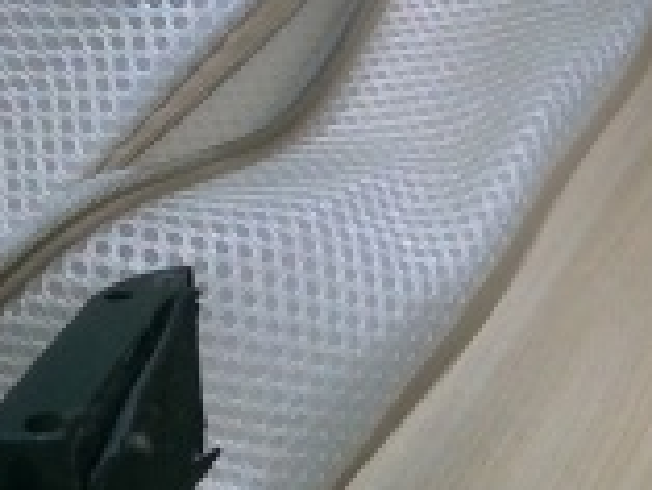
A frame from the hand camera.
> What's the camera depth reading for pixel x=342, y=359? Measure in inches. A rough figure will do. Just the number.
7
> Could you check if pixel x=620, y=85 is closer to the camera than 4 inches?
no
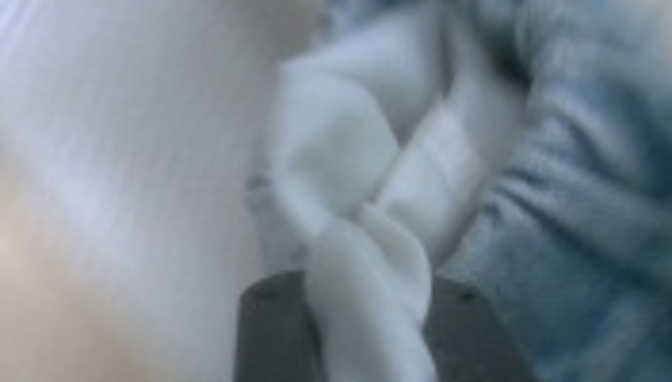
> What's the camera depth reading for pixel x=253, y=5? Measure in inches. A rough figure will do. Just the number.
8
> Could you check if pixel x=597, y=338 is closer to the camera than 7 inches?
yes
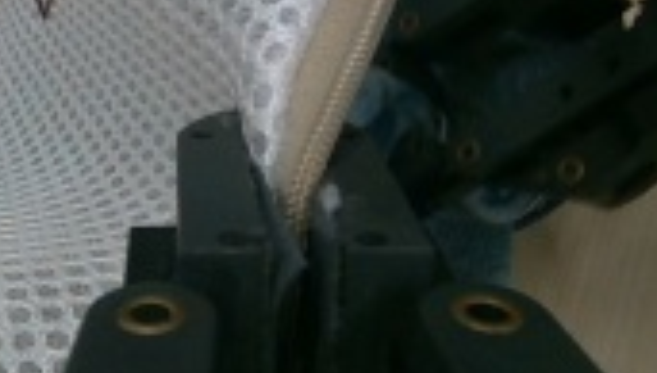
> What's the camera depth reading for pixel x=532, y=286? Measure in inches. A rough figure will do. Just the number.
10
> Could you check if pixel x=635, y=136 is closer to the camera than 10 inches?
yes
